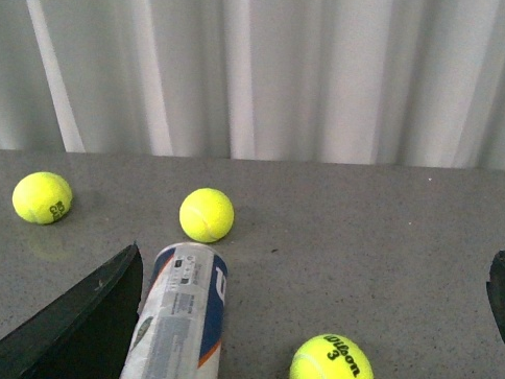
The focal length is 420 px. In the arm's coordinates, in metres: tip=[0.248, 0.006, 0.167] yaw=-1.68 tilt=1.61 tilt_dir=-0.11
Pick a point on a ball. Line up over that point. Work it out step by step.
Ball: at (332, 373)
Going straight down, the gripper lands: below the picture
Error right in the picture ≈ 0.031 m
Error up in the picture ≈ 0.124 m
Picture right, in the arm's axes = (cos(yaw), sin(yaw)) = (cos(-1.68), sin(-1.68)) = (-0.109, -0.994)
Picture up, in the arm's axes = (-sin(yaw), cos(yaw)) = (0.994, -0.109)
Move = error right × picture right + error up × picture up = 0.031 × (-0.109, -0.994) + 0.124 × (0.994, -0.109) = (0.120, -0.044) m
New position = tip + move = (0.248, 0.006) + (0.120, -0.044) = (0.368, -0.038) m
Length of the move = √(0.120² + (-0.044)²) = 0.128 m
Lined up to begin with (within 0.02 m)? 0.128 ≥ 0.02, so no
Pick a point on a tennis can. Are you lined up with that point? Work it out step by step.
Tennis can: at (178, 337)
Going straight down, the gripper lands: below the picture
Error right in the picture ≈ -0.083 m
Error up in the picture ≈ 0.136 m
Picture right, in the arm's axes = (cos(yaw), sin(yaw)) = (cos(-1.68), sin(-1.68)) = (-0.109, -0.994)
Picture up, in the arm's axes = (-sin(yaw), cos(yaw)) = (0.994, -0.109)
Move = error right × picture right + error up × picture up = -0.083 × (-0.109, -0.994) + 0.136 × (0.994, -0.109) = (0.144, 0.068) m
New position = tip + move = (0.248, 0.006) + (0.144, 0.068) = (0.392, 0.074) m
Length of the move = √(0.144² + 0.068²) = 0.159 m
Lined up (within 0.02 m)? 0.159 ≥ 0.02, so no
